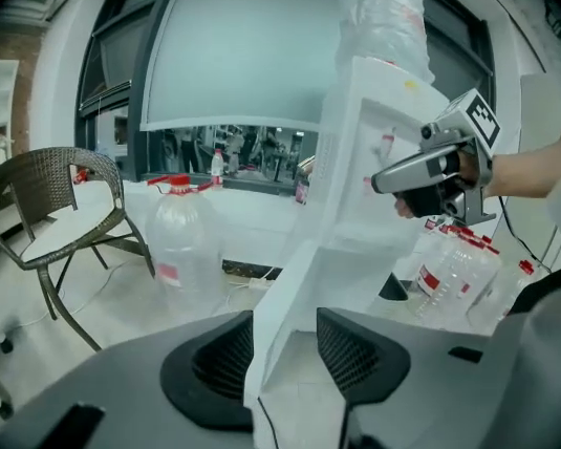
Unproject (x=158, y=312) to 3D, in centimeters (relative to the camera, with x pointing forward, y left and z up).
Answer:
(50.9, 51.5, -36.1)

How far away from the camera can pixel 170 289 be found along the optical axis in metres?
0.477

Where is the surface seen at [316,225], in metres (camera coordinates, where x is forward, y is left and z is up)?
(0.409, -0.094, -0.001)

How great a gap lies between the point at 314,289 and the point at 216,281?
0.383 meters

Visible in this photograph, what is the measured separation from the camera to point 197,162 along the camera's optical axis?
101.4cm

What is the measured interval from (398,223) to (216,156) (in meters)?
0.862

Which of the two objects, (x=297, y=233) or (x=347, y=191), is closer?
(x=347, y=191)

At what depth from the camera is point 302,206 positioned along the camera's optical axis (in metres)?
0.824

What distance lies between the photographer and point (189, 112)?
0.822 meters

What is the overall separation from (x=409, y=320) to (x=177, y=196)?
1.195 meters

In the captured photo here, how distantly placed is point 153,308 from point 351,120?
923 millimetres

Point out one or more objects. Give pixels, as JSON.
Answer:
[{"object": "door", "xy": [300, 284]}]

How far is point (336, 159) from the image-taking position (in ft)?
1.027

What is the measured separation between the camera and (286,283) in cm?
25.7

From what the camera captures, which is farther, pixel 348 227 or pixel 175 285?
pixel 175 285

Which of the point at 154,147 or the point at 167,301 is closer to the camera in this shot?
the point at 167,301

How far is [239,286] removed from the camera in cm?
71.7

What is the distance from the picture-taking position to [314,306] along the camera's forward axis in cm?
50.6
